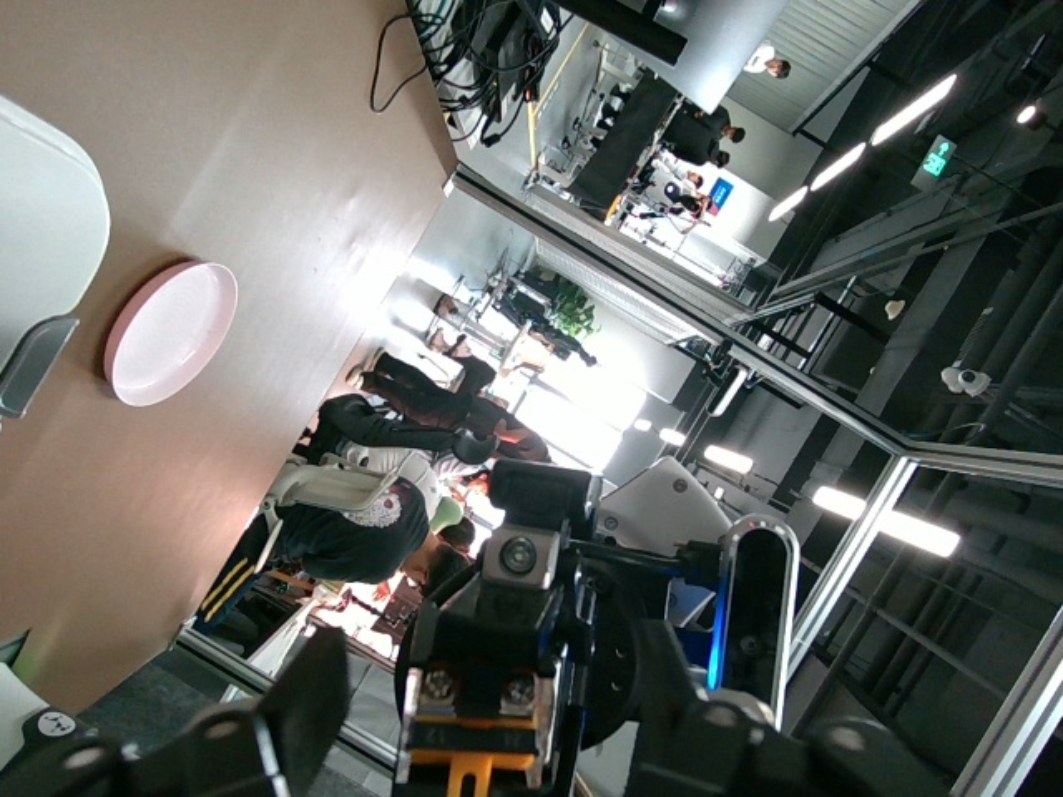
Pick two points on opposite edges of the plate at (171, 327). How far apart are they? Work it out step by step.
Actual size ~ 18.2 cm
Edge pixels: (115, 392), (225, 268)
Apparent size = sqrt((225 - 115)**2 + (392 - 268)**2) = 166 px
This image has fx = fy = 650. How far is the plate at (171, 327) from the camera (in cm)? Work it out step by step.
Depth = focal length * actual size / apparent size = 650 * 18.2 / 166 = 71.3 cm
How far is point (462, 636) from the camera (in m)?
0.19
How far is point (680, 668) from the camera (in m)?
0.13
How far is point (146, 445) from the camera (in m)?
0.84
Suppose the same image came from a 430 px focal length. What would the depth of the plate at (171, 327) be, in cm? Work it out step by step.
Depth = focal length * actual size / apparent size = 430 * 18.2 / 166 = 47.1 cm
